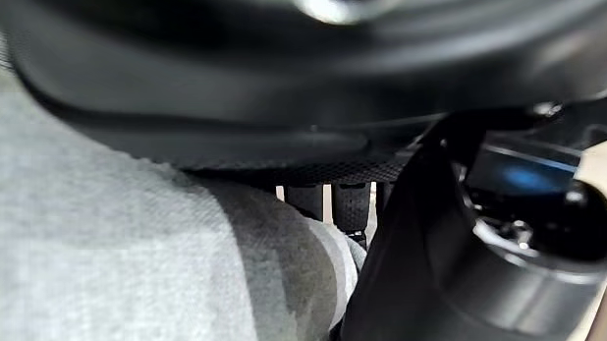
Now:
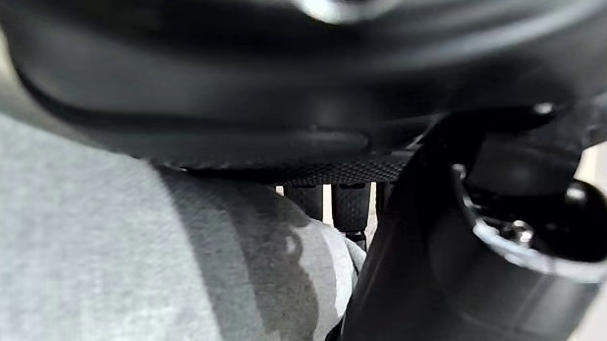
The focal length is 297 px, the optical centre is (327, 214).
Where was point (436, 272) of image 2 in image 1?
on the gripper
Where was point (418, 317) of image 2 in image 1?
on the gripper
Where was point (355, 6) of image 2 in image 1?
moved
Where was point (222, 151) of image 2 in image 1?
on the gripper
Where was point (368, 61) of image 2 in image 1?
on the gripper
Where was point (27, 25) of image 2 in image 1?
on the gripper
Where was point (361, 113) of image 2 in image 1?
on the gripper
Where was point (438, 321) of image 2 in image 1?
on the gripper
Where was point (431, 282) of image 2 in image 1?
on the gripper
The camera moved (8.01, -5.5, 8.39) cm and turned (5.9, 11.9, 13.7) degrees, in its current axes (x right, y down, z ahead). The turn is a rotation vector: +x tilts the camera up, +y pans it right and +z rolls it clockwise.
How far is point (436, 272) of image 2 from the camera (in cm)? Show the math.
Match in image 1: it moves with the camera, so can't triangulate
Depth by eye ≈ 6.4 cm
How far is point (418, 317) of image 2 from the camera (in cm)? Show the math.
Match in image 1: it moves with the camera, so can't triangulate
Depth by eye ≈ 6.9 cm
